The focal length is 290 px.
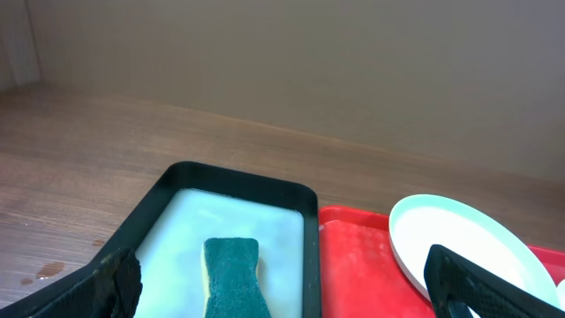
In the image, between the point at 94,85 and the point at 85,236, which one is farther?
the point at 94,85

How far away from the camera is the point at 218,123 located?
1.909ft

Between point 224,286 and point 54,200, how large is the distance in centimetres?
23.8

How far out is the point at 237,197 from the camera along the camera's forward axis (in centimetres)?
38.2

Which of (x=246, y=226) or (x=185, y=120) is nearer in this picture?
(x=246, y=226)

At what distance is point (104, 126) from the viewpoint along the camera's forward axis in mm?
489

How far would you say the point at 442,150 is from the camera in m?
0.623

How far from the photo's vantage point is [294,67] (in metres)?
0.562

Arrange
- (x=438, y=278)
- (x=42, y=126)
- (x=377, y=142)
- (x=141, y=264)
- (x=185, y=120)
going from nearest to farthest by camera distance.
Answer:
(x=438, y=278), (x=141, y=264), (x=42, y=126), (x=185, y=120), (x=377, y=142)

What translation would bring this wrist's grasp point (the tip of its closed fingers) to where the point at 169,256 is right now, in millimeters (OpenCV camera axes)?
(-113, 64, 193)

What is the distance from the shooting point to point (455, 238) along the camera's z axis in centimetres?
38.1

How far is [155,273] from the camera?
0.269 m

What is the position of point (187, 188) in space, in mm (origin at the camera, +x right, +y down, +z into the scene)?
(-127, 38, 379)

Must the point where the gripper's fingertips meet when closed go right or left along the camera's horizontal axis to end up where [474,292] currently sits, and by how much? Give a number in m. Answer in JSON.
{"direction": "right", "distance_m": 0.049}

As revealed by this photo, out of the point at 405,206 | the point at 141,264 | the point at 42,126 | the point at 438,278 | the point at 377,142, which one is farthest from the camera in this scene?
the point at 377,142

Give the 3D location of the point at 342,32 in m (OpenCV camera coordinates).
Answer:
(0.108, -0.235, 0.525)

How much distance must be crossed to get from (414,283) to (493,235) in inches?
6.27

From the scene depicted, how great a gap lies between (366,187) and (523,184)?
394 millimetres

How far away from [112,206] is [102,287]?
0.300 metres

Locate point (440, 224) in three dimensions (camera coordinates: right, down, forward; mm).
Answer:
(218, 89, 393)

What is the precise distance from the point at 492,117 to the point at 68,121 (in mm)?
800

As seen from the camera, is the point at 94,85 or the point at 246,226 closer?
the point at 246,226

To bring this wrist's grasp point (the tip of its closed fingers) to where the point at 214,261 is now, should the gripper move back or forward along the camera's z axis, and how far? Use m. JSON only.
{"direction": "forward", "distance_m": 0.166}

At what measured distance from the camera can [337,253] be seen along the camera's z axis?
0.335m

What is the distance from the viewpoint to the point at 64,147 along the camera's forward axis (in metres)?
0.418

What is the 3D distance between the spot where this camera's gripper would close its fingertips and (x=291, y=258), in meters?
0.232

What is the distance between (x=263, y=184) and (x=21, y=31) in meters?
0.587
